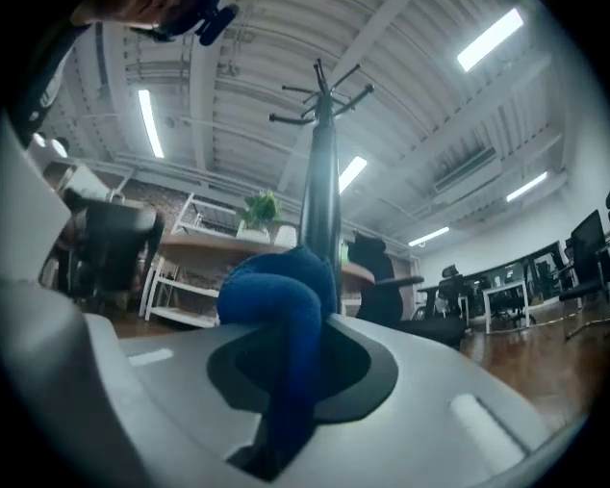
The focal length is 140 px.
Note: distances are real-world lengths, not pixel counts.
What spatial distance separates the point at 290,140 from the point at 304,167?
0.58 m

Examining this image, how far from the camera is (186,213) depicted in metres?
2.31

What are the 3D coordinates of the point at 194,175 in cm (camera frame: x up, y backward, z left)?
(131.6, -228.3, 214.5)

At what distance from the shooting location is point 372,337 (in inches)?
2.51

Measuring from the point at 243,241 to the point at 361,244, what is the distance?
977mm

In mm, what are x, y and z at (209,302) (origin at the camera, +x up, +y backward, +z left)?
(-957, -2038, 1551)

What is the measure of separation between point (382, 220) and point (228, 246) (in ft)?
13.90

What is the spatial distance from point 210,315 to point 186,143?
3.10 metres

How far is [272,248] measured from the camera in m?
0.27

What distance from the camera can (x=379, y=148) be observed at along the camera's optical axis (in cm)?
195.7

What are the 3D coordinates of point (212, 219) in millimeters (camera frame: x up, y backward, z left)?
(446, -2462, 1748)

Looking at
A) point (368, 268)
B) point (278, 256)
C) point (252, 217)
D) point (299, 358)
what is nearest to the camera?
point (299, 358)

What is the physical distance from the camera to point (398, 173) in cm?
208.7

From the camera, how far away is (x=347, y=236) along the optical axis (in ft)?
12.47

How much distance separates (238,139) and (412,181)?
3.34 metres

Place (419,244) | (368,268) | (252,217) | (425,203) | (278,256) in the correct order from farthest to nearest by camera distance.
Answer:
(419,244) → (425,203) → (368,268) → (252,217) → (278,256)

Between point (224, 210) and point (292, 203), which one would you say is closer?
point (224, 210)

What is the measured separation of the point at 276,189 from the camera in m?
3.12

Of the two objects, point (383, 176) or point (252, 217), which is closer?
point (252, 217)

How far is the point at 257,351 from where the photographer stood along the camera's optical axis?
0.07 meters

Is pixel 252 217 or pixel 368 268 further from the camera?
pixel 368 268

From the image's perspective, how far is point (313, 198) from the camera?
18.3cm

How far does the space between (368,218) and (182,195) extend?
175.74 inches
